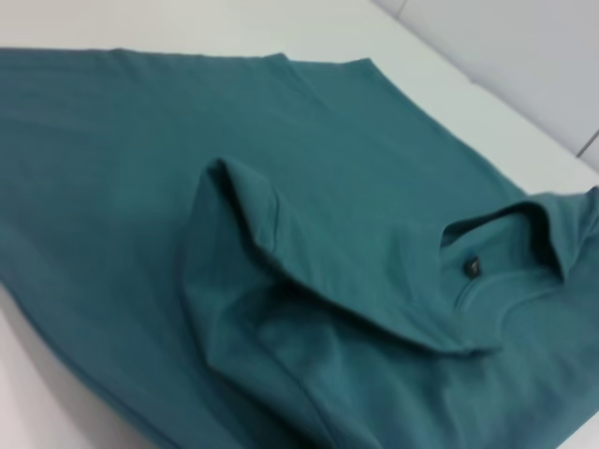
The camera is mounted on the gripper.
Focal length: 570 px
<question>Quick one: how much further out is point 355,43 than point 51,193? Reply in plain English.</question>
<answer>The gap is 460 millimetres.</answer>
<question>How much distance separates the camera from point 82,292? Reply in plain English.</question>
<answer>Close to 267 millimetres.</answer>
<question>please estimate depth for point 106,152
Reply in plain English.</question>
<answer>349 millimetres, roughly.</answer>
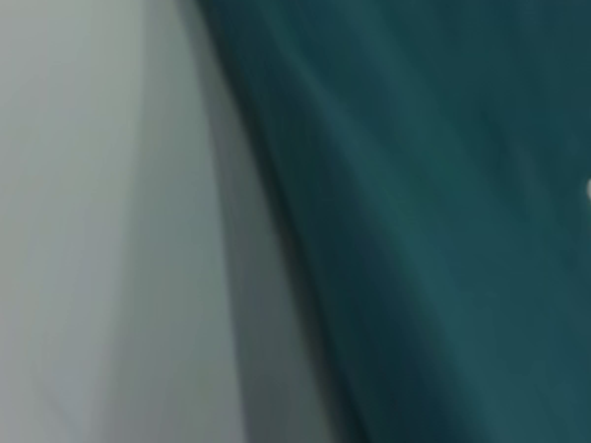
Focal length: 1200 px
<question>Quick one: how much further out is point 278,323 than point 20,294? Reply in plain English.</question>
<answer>The gap is 38 millimetres.</answer>
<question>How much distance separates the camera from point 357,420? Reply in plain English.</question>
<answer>Close to 263 millimetres.</answer>
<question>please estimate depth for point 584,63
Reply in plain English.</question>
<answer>415 millimetres, roughly.</answer>
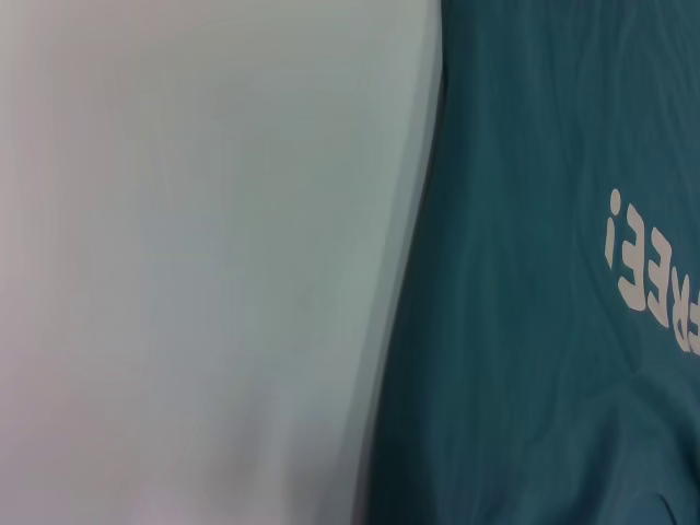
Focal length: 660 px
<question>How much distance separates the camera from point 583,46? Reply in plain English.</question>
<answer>Close to 315 millimetres.</answer>
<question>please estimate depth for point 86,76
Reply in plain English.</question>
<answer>138 millimetres, roughly.</answer>
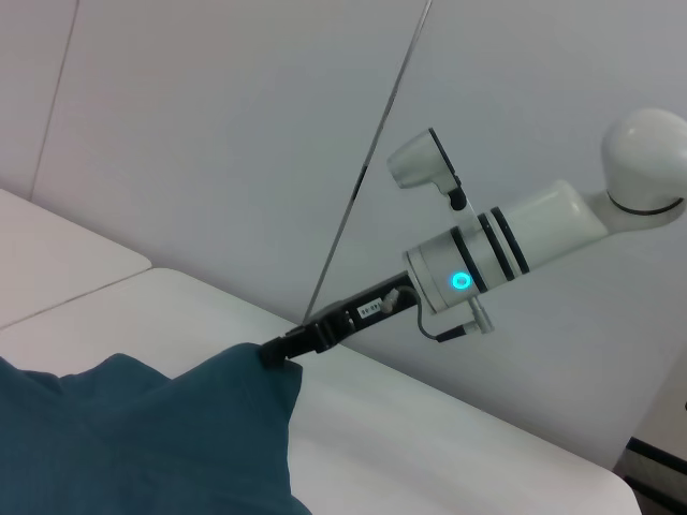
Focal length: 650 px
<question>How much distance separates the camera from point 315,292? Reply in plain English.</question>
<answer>Close to 779 millimetres.</answer>
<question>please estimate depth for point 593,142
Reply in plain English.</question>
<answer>676 millimetres, roughly.</answer>
